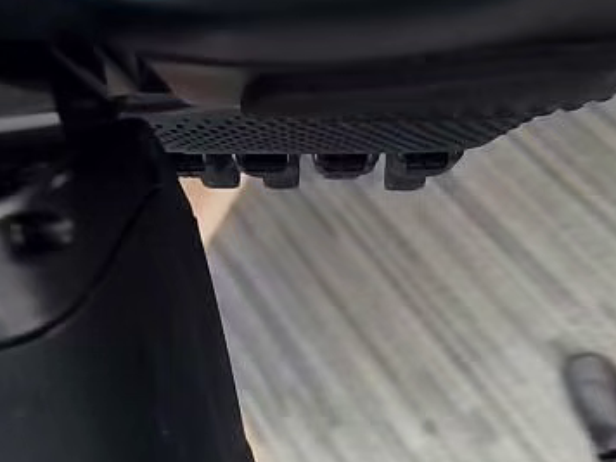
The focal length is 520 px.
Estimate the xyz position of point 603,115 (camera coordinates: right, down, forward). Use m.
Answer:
(0.344, -0.132, 0.664)

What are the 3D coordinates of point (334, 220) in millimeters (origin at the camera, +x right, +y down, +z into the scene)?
(44, -14, 893)

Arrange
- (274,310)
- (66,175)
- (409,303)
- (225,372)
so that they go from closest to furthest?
(66,175), (225,372), (409,303), (274,310)

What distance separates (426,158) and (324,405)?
33.46 inches

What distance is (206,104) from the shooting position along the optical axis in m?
0.071

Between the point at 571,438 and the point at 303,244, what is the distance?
1.616 ft

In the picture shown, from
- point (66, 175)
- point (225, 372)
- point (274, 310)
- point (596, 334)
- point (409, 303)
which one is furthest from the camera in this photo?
point (274, 310)

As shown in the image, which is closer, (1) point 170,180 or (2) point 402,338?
(1) point 170,180

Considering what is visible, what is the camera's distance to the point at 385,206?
2.741 ft

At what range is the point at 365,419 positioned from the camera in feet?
2.793

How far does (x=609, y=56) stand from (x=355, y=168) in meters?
0.066

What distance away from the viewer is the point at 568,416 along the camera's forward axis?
67.5 cm

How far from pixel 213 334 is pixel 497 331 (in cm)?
72.6

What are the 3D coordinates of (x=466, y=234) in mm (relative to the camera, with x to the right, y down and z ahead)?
(220, 8, 759)

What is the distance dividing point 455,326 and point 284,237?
34.3 centimetres

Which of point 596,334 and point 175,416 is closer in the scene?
point 175,416

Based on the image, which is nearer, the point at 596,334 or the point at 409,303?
the point at 596,334

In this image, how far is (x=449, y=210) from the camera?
2.548 ft

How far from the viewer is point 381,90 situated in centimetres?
7.0

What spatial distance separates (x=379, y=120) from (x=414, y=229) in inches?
28.84

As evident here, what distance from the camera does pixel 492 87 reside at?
69mm

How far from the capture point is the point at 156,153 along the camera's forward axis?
0.066 meters

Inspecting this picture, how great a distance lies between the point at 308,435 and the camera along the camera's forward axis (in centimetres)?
91.9
